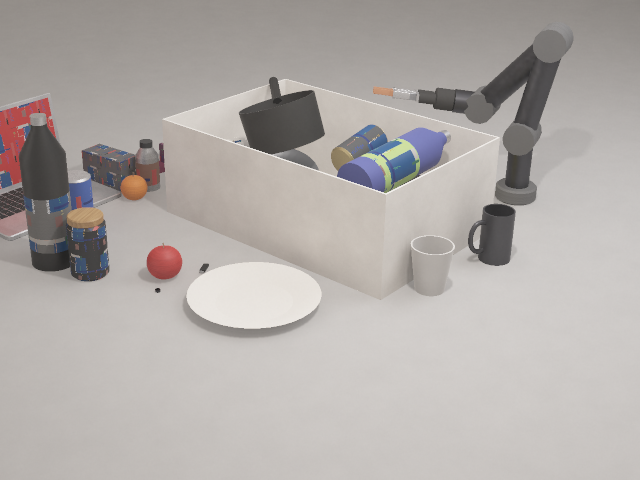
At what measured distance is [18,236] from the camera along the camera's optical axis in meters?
2.09

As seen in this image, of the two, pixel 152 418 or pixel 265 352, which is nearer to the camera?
pixel 152 418

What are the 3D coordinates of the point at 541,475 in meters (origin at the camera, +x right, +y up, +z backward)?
(0.322, -0.342, -1.435)

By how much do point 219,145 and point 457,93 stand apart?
25.03 inches

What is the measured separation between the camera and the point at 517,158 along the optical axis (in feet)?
7.42

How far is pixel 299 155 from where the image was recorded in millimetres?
2246

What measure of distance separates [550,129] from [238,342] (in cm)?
137.9

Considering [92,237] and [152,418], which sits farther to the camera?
[92,237]

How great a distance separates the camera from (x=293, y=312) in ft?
5.97

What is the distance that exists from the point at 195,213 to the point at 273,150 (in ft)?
0.77

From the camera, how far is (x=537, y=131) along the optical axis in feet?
7.37

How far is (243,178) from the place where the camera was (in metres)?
2.02

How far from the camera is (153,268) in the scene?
1.91m

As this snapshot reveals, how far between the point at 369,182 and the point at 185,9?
7.621ft

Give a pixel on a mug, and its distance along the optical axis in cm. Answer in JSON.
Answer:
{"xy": [494, 234], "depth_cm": 199.1}

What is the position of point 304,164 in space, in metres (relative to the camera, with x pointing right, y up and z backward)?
(-0.035, 0.171, -2.232)

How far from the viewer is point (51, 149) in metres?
1.87
